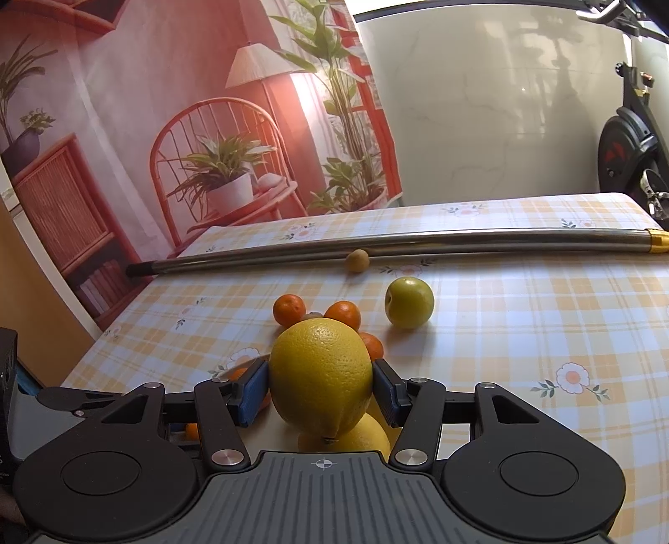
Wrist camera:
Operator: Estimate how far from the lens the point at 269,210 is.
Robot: 914 mm
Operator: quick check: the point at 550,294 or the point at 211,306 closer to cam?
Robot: The point at 550,294
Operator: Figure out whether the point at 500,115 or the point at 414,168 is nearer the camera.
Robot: The point at 500,115
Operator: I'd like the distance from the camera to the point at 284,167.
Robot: 907 mm
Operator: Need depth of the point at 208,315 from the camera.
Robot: 412 mm
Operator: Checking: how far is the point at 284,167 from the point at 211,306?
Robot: 633 mm
